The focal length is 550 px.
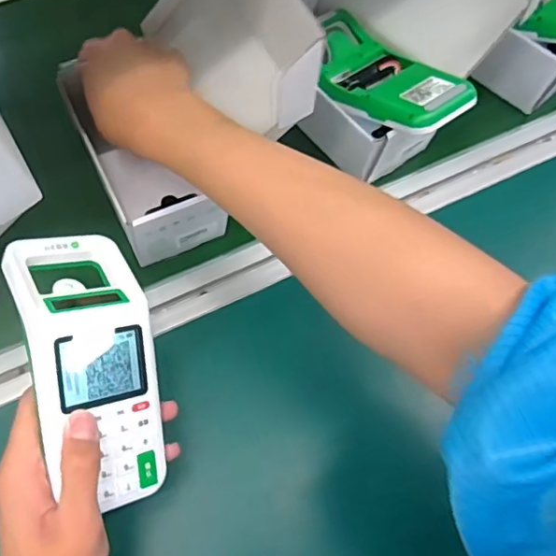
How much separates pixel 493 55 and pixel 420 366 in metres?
0.408

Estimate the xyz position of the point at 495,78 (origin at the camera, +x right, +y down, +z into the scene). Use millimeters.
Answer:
(222, -208, 611)

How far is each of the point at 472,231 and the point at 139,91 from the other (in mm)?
550

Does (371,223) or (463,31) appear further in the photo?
(463,31)

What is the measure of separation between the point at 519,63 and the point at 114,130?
41.3cm

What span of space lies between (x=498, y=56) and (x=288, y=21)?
0.311 meters

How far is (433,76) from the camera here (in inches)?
19.13

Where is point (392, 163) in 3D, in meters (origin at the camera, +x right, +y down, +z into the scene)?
(0.104, -0.107, 0.539)

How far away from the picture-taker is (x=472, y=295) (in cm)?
29.9

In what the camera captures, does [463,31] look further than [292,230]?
Yes

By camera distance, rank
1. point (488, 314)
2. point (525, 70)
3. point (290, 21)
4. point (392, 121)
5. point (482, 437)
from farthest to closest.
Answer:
point (525, 70) → point (392, 121) → point (290, 21) → point (488, 314) → point (482, 437)

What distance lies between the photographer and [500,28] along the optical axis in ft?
1.586

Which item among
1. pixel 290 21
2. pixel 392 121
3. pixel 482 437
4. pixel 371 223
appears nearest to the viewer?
pixel 482 437

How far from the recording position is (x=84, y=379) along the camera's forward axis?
1.021 ft

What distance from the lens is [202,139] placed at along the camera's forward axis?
35.7 cm

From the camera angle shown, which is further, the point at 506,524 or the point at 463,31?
the point at 463,31

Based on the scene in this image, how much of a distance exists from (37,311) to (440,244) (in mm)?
229

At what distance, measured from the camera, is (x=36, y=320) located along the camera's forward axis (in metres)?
0.303

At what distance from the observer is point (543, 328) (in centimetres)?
27.2

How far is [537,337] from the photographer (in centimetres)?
27.1

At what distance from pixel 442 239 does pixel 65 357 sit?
0.222 metres

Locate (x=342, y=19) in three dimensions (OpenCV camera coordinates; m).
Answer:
(0.058, -0.246, 0.538)

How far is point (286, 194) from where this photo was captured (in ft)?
1.115
